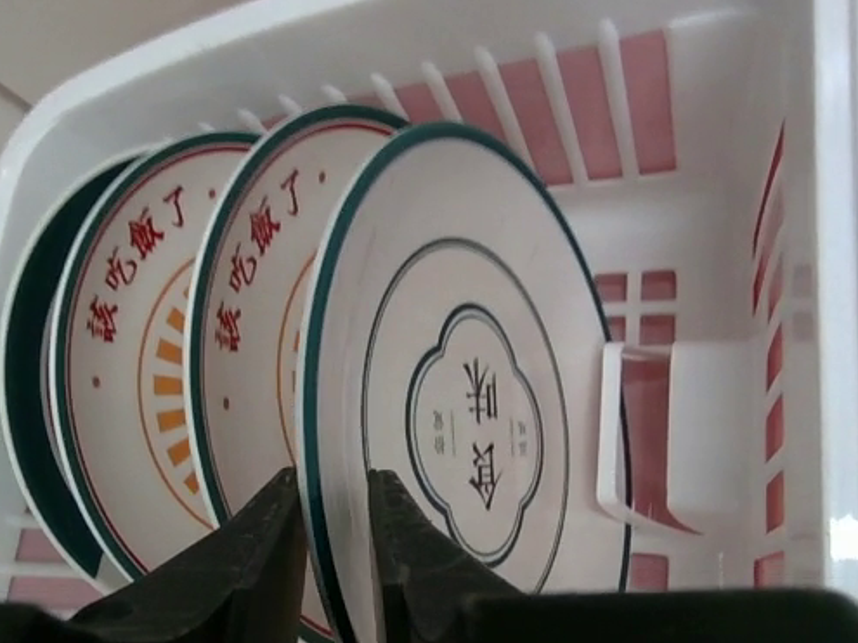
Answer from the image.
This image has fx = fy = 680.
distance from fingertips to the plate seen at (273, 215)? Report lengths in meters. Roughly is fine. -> 0.08 m
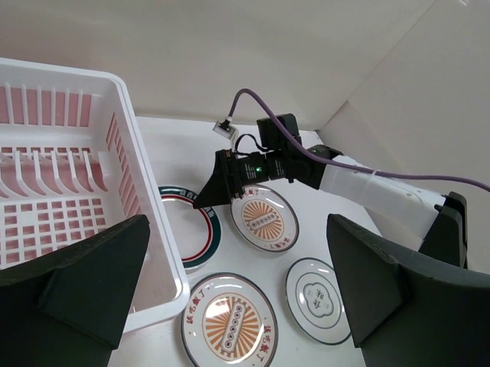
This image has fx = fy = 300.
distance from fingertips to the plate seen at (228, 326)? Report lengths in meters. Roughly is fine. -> 0.42 m
